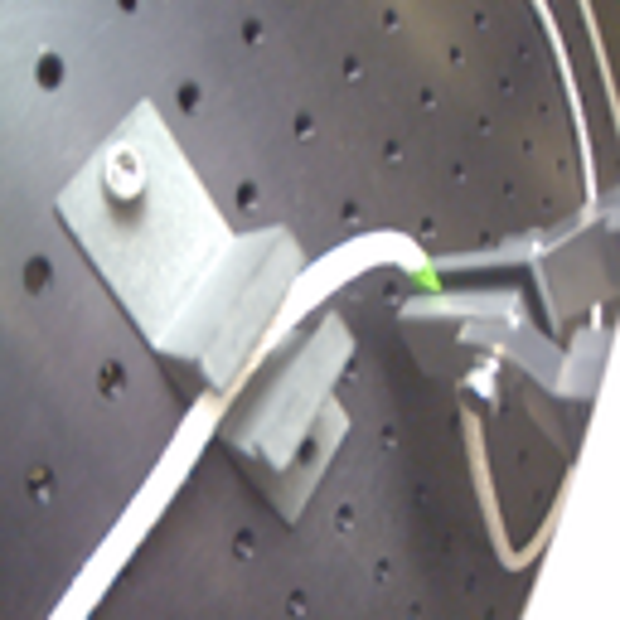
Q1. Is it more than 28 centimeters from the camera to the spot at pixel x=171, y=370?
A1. No.

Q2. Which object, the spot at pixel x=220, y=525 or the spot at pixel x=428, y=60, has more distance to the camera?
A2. The spot at pixel x=428, y=60.

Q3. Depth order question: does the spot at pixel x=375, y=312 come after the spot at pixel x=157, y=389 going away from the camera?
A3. Yes.

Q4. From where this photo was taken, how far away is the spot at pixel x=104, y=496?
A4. Roughly 11 centimeters.

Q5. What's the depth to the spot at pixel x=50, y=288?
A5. Roughly 10 centimeters.

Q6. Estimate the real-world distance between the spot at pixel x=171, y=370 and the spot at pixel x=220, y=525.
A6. Roughly 3 centimeters.

